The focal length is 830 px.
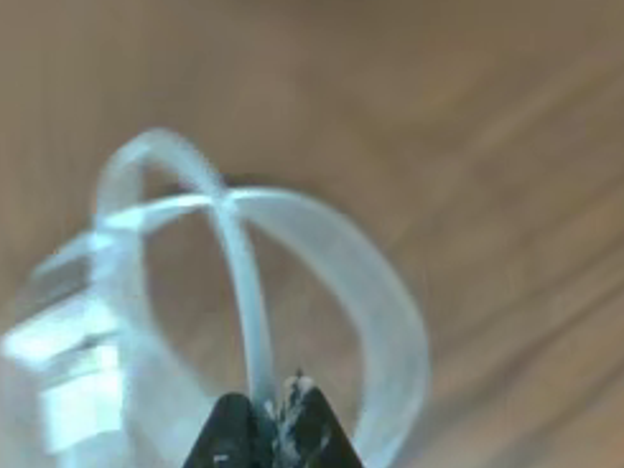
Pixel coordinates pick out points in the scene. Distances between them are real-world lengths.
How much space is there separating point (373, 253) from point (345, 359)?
1.18 inches

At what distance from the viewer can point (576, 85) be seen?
0.226 meters

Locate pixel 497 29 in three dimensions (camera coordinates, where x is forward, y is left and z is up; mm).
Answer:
(224, -50, 56)

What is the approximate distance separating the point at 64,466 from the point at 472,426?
111 mm

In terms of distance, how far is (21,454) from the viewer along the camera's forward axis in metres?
0.226

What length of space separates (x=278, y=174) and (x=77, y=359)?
0.075 metres

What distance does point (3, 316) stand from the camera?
0.224 metres

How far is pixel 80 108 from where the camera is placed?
0.222 m

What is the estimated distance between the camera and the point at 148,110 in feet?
0.730

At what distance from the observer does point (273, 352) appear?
0.744 feet

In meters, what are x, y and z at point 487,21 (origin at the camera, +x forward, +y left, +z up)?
(0.224, -0.047, 0.058)

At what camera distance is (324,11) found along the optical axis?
22.3 cm

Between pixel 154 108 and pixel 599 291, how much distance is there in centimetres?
13.0

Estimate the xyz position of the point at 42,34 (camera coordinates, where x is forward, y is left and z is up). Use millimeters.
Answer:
(220, 75, 55)

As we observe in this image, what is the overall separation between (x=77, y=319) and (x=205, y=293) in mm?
36

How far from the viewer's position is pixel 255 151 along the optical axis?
224mm

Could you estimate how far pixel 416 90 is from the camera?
0.225 meters

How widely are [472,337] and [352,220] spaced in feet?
0.148
